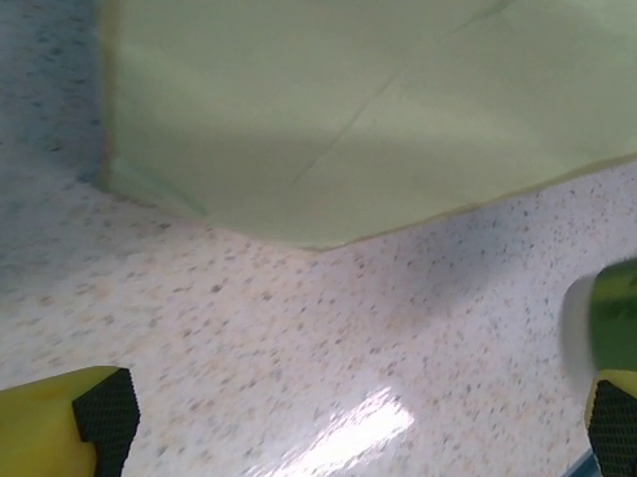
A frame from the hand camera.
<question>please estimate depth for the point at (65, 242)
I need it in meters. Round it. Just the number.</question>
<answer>0.21</answer>
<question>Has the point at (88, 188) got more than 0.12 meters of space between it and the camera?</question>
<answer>Yes.</answer>
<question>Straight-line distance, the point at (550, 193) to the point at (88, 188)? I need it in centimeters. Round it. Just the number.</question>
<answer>28</answer>
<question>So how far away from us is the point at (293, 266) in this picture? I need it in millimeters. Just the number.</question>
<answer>253</answer>
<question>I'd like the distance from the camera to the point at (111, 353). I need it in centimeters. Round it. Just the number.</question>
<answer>22</answer>
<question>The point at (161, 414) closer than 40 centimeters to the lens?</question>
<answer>Yes.</answer>
